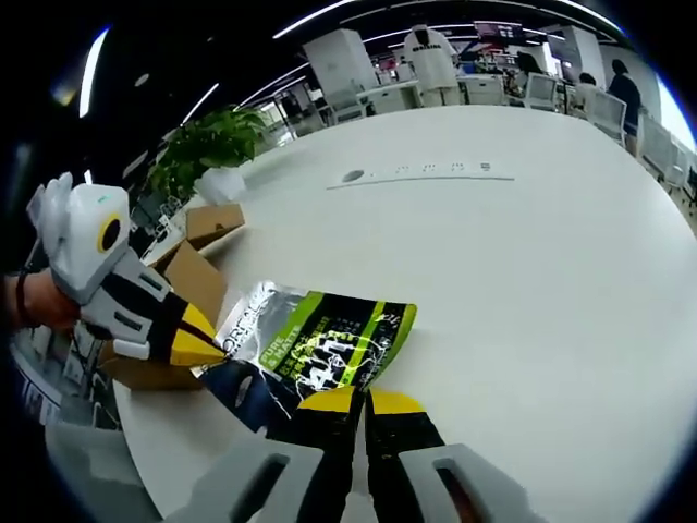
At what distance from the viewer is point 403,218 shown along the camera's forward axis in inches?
9.48

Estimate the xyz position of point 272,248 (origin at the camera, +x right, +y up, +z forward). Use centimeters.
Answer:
(-11.9, 4.4, 29.6)

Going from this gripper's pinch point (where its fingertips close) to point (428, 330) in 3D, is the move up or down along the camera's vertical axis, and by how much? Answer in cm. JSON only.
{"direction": "up", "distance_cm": 2.1}

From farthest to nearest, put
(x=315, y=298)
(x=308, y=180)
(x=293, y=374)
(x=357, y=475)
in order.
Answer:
1. (x=308, y=180)
2. (x=315, y=298)
3. (x=293, y=374)
4. (x=357, y=475)

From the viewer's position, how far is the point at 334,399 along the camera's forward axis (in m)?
0.091

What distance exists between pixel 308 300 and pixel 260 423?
0.098m

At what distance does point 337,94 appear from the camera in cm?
234.0

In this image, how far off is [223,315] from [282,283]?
0.300 ft

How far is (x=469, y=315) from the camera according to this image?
0.484ft

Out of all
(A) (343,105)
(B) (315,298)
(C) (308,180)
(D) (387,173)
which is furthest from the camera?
(A) (343,105)

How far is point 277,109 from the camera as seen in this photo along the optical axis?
437.5 centimetres

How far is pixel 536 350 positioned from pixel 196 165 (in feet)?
2.329

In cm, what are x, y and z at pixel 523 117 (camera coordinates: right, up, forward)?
(44.4, 44.8, 38.5)

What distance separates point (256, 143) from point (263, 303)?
0.609 m

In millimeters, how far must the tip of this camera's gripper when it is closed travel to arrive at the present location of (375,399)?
32

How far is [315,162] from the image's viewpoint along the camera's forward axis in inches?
19.78

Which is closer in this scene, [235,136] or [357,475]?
[357,475]

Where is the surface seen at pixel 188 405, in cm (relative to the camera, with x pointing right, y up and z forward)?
(-18.7, -13.6, 17.2)

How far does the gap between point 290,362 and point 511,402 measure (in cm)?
14.3

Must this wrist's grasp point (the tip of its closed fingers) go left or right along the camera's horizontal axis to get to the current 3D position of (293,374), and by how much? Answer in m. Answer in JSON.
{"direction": "left", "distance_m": 0.054}

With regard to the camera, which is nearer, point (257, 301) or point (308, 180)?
point (257, 301)

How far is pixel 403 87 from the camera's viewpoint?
6.919 feet

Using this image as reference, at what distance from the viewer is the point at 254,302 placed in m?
0.189

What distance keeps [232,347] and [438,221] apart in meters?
0.224

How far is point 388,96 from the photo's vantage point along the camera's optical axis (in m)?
2.185

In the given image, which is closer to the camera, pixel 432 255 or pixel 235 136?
pixel 432 255

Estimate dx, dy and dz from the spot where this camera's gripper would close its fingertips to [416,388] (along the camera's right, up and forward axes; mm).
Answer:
(24, -11, 2)
